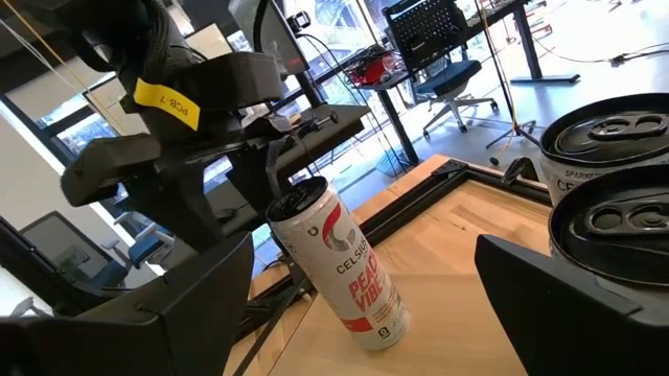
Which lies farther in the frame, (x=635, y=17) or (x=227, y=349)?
(x=635, y=17)

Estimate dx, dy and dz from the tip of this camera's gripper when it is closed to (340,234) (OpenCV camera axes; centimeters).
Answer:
(-1.1, 1.6, 13.8)

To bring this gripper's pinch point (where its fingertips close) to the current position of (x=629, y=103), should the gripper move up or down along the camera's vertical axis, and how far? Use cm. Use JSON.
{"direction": "up", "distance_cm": 5.7}

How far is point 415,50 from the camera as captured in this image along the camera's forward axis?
2185mm

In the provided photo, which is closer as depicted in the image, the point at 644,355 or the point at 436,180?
the point at 644,355

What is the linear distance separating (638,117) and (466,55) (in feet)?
10.50

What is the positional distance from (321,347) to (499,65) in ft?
8.32

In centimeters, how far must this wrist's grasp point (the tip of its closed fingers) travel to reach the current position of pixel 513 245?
4.0

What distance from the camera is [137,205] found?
0.721ft

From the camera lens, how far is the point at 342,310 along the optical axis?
27.3 centimetres

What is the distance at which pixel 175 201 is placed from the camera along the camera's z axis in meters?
0.22

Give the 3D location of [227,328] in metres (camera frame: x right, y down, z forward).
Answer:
(-0.029, 0.036, 0.086)

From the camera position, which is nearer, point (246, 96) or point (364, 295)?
point (246, 96)

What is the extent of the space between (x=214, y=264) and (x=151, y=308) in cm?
2.0

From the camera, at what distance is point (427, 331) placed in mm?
293

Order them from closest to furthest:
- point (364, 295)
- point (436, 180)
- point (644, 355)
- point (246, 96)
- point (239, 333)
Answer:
1. point (644, 355)
2. point (246, 96)
3. point (364, 295)
4. point (239, 333)
5. point (436, 180)

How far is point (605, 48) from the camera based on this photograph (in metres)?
2.75

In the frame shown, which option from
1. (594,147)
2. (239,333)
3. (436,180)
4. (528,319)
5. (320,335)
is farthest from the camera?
(436,180)

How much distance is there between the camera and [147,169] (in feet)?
0.66

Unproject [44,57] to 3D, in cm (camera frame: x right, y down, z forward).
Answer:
(-245.2, -106.9, 277.2)

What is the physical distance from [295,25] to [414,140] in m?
2.19

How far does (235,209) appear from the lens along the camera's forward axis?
43.12 inches

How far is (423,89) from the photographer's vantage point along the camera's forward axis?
2.98 metres

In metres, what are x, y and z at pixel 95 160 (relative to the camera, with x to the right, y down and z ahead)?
(-0.132, -0.015, 0.180)

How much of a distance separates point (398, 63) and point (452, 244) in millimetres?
2146

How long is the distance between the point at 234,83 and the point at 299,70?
872mm

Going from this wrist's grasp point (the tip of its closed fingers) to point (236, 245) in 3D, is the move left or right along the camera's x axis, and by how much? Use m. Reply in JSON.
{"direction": "left", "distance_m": 0.039}
